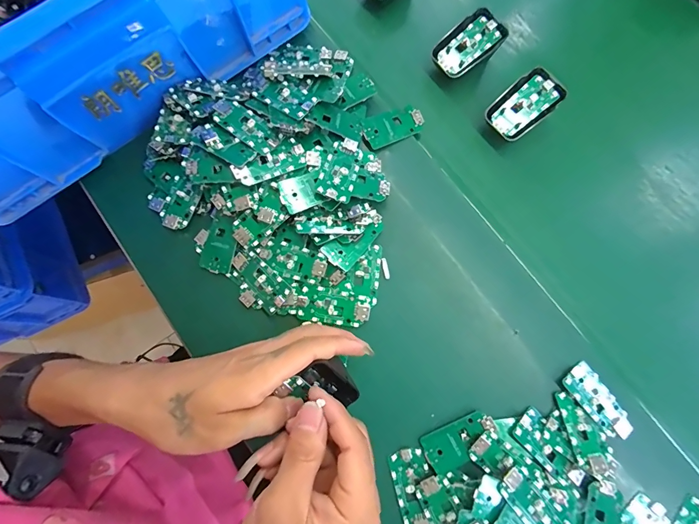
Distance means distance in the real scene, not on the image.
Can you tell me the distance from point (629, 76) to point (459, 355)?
2.039ft

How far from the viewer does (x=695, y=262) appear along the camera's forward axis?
820mm

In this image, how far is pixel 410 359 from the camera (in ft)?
1.112

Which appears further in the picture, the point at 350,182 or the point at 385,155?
the point at 385,155

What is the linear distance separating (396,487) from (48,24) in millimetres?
429

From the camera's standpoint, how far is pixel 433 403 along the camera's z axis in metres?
0.325

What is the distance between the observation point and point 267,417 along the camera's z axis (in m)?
0.233

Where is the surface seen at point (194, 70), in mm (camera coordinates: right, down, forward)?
(-152, -187, 359)

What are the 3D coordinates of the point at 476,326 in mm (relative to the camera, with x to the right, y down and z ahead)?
(116, 59, 334)

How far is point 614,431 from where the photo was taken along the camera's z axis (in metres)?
0.309

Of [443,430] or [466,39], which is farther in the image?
[466,39]

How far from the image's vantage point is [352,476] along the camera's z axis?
0.211 m

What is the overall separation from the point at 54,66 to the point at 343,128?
221 millimetres

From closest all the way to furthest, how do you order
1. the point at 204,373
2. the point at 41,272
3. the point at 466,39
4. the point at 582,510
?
1. the point at 204,373
2. the point at 582,510
3. the point at 466,39
4. the point at 41,272

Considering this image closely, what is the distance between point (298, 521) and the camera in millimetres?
205

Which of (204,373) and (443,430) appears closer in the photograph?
(204,373)

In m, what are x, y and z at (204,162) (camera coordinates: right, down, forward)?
(-0.128, -0.088, 0.324)

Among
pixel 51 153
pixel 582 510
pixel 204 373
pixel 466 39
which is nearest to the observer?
pixel 204 373

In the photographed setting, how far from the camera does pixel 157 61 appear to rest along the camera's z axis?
12.85 inches

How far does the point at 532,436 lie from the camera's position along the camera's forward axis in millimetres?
309

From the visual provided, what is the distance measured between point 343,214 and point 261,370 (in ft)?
0.519

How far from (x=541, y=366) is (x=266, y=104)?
34.2 cm

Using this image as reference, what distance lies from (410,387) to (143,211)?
1.005 feet
